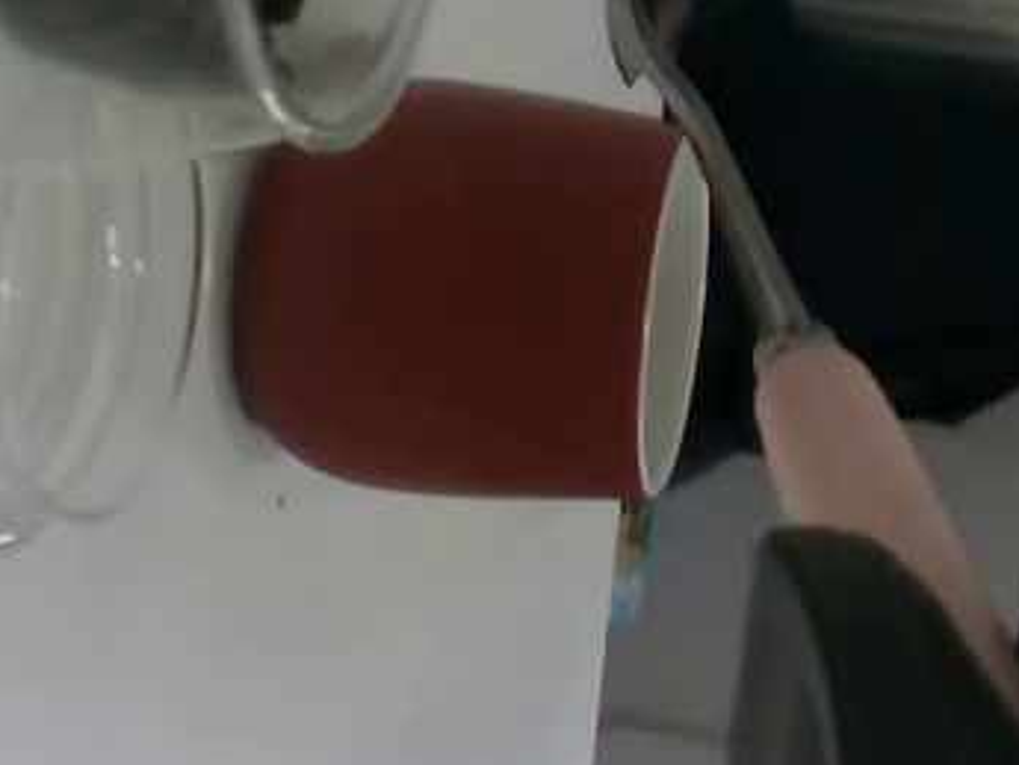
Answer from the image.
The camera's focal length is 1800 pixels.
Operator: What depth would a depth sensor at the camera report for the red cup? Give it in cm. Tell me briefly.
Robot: Approximately 35.0 cm.
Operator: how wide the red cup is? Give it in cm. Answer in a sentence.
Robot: I'd say 10.7 cm.
